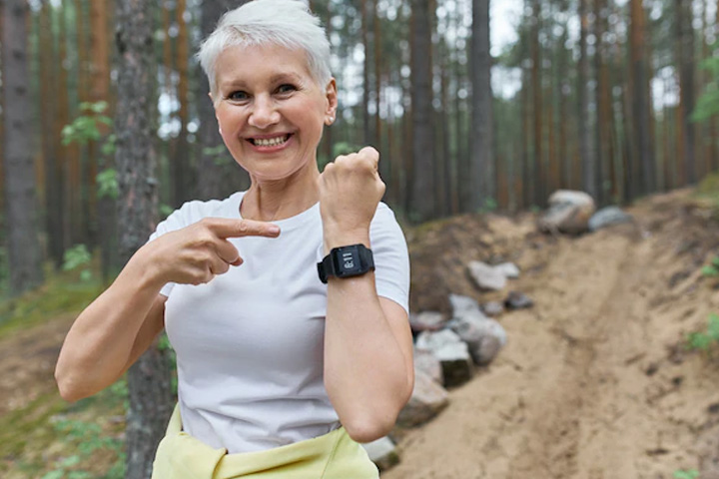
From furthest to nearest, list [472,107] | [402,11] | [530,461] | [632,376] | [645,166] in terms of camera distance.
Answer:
1. [402,11]
2. [645,166]
3. [472,107]
4. [632,376]
5. [530,461]

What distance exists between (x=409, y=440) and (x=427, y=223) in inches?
233

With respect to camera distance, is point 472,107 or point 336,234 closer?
point 336,234

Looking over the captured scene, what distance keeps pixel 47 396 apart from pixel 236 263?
5530mm

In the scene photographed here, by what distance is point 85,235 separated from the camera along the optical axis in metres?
20.9

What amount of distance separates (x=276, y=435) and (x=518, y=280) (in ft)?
23.8

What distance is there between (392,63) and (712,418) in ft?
63.4

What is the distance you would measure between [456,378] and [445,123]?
15.3 meters

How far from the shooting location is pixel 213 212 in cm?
156

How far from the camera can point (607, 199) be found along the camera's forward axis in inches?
627

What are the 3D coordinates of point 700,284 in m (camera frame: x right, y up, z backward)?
(3.97, -0.53, -6.38)

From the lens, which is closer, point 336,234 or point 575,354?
point 336,234

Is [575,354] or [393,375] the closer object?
[393,375]

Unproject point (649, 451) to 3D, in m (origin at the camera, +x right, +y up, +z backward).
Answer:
(2.34, -1.71, -4.42)

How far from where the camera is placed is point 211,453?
127 centimetres

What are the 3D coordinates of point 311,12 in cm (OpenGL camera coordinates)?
(-13, 62, -149)

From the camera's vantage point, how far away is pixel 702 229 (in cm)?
785

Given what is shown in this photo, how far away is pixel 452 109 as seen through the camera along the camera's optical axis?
28625mm

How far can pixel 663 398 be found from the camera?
5012 mm

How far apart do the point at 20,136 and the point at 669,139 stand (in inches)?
1179

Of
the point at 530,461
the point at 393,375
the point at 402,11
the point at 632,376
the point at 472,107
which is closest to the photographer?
the point at 393,375

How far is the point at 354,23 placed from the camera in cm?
1967

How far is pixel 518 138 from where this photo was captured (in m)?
33.8
